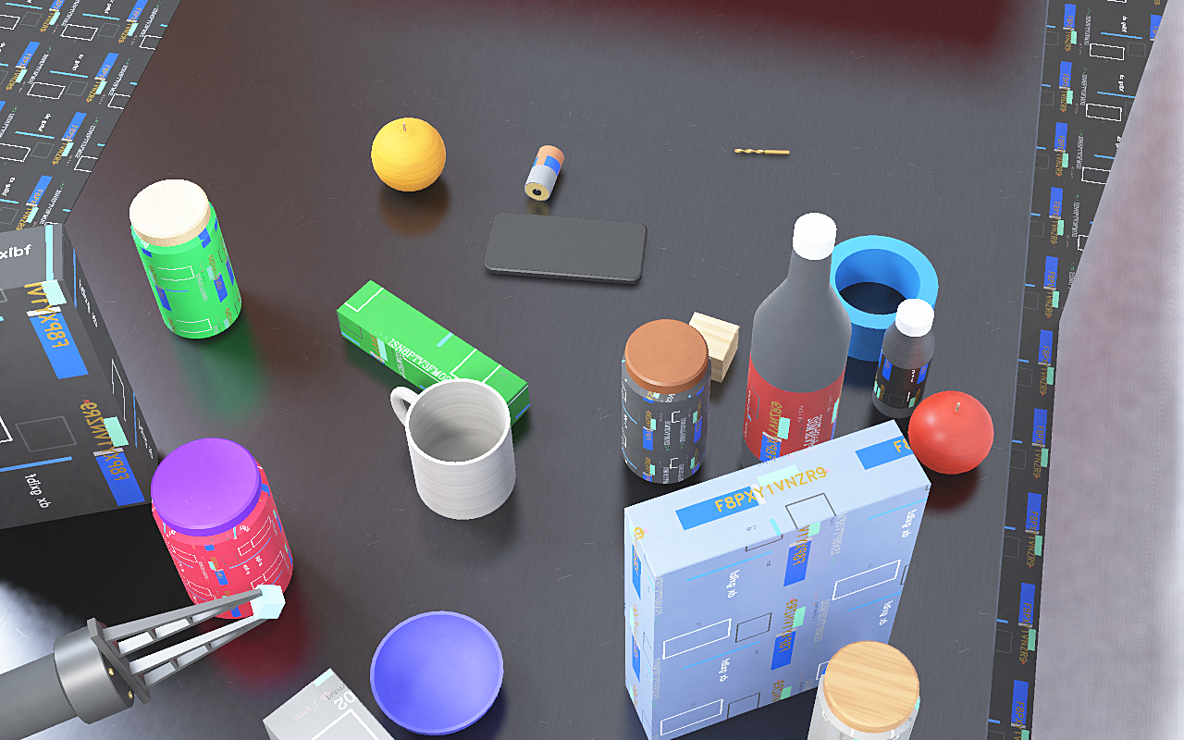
[INFO] further back: the block located at (268, 602) or the bottle located at (905, 360): bottle
[INFO] the phone located at (566, 248) depth (from camera) (feet): 5
[INFO] depth of the jar located at (665, 400) (feet): 4
[INFO] distance the block located at (268, 602) to the spot at (905, 57) (feet): 3
